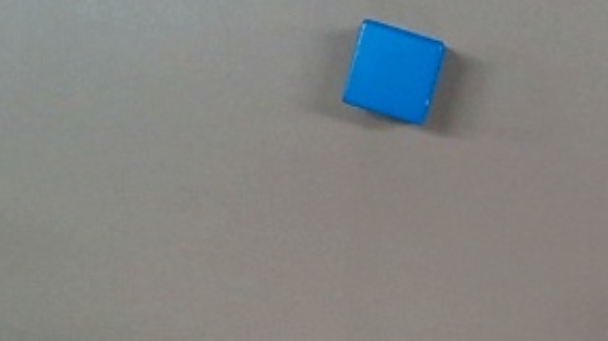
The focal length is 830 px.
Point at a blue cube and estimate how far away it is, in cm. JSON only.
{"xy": [393, 73], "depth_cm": 48.2}
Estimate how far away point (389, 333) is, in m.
0.568
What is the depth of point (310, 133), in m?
0.539
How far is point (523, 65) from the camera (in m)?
0.522
